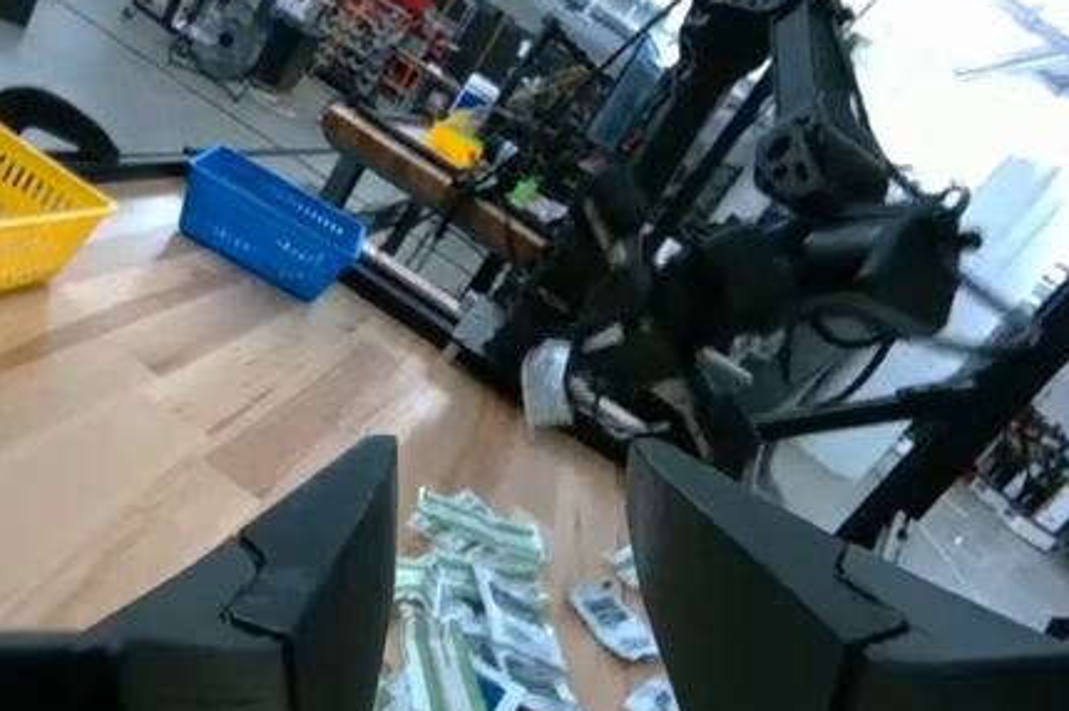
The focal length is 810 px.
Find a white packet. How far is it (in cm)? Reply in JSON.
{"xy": [620, 630], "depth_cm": 49.1}
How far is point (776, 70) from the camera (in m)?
0.585
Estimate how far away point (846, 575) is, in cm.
6.8
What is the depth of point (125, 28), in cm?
424.5
